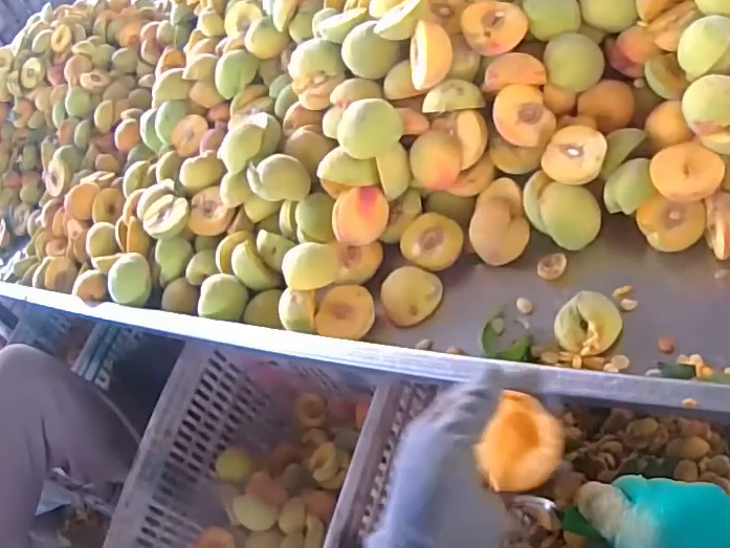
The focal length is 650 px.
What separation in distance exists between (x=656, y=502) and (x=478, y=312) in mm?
309

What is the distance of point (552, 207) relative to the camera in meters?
0.551

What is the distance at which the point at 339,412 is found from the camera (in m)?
1.048

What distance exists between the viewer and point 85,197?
98.8cm

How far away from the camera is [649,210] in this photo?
0.515 m

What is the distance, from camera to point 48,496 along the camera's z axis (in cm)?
111.0

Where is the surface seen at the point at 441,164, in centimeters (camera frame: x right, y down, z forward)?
(7.2, -10.6, 62.3)

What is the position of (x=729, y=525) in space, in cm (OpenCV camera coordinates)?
(19.3, 14.1, 29.4)

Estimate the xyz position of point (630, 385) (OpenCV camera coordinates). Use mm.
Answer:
(181, 78, 413)

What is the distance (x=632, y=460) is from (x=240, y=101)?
66.9 centimetres

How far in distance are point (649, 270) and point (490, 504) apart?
0.313 meters

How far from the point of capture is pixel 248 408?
101.1cm

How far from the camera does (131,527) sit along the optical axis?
2.628 ft

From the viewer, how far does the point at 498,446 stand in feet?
1.226

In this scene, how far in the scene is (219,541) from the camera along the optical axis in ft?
2.882
